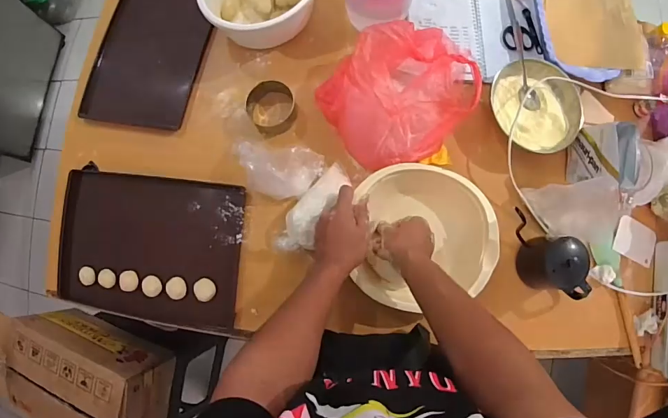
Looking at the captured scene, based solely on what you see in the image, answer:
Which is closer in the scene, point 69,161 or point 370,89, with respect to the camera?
point 370,89

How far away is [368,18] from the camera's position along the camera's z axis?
726mm

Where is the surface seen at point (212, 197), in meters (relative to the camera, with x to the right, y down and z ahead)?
(-0.208, -0.019, 0.718)

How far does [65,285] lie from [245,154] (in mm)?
449

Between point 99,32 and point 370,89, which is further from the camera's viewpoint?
point 99,32

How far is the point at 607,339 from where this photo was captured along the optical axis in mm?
658

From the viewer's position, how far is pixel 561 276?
577 millimetres

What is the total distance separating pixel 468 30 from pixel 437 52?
10.5 cm

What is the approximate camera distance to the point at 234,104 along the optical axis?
738 mm

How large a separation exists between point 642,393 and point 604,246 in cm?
32.9

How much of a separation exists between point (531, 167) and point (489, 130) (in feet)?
0.318

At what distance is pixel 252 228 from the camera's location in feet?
2.311

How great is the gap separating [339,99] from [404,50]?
0.130 meters

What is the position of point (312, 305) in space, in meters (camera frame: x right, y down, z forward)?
(-0.027, 0.111, 0.495)

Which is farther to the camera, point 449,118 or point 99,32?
point 99,32

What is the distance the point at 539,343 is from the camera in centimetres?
68.9

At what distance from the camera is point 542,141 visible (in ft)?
2.206

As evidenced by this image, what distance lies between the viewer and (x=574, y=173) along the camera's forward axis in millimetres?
669

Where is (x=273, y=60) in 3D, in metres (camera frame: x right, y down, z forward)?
(-0.115, -0.267, 0.749)

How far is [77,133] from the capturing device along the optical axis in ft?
2.403

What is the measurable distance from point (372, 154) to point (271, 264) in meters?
0.242
